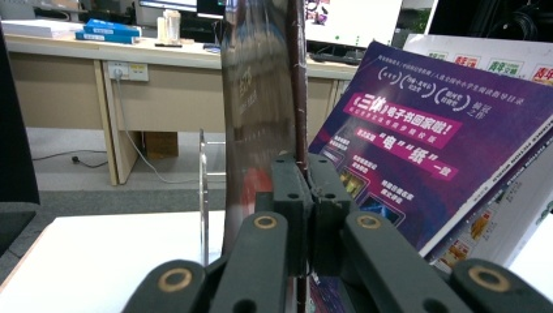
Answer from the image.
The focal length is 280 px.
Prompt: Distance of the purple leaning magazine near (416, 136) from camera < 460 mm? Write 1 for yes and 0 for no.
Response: 1

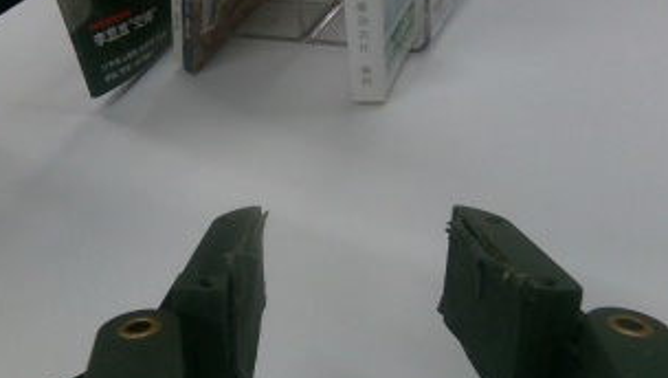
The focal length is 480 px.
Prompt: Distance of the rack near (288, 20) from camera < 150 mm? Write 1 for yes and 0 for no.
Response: 0

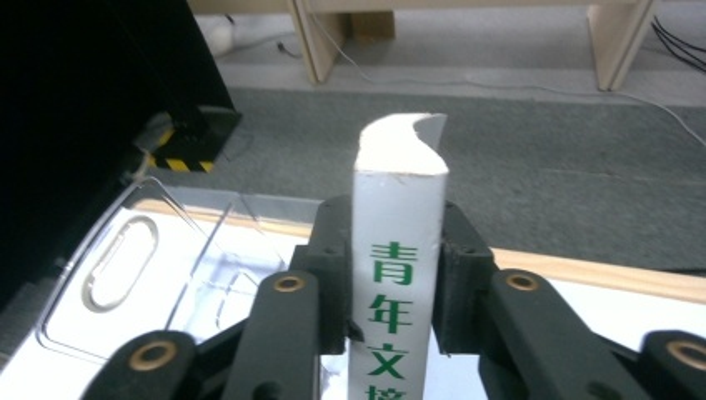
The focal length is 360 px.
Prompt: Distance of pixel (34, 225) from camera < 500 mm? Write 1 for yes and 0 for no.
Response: 0

